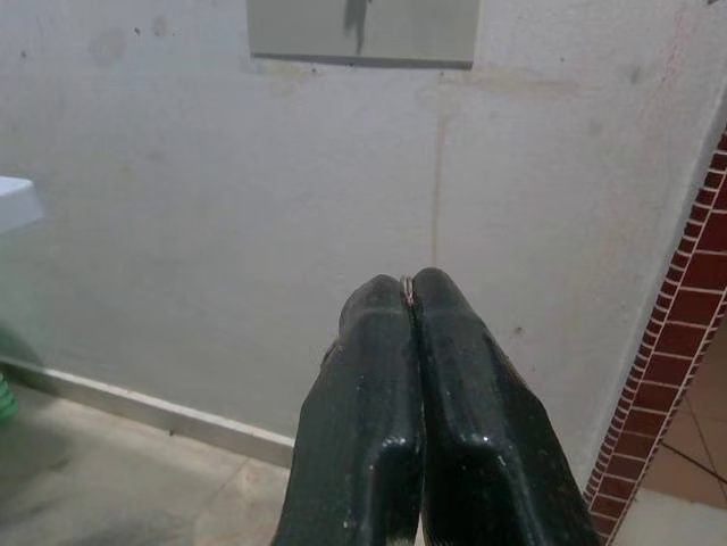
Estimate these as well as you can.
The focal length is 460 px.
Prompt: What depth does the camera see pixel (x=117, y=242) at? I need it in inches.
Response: about 34.2 inches

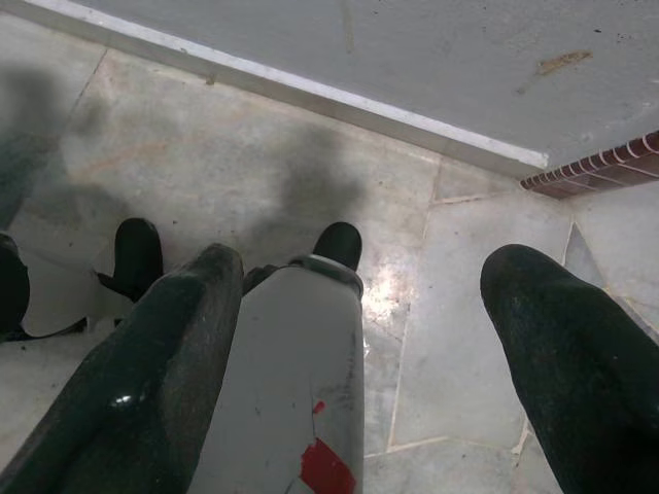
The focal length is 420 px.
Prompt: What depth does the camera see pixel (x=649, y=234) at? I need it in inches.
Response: about 23.0 inches

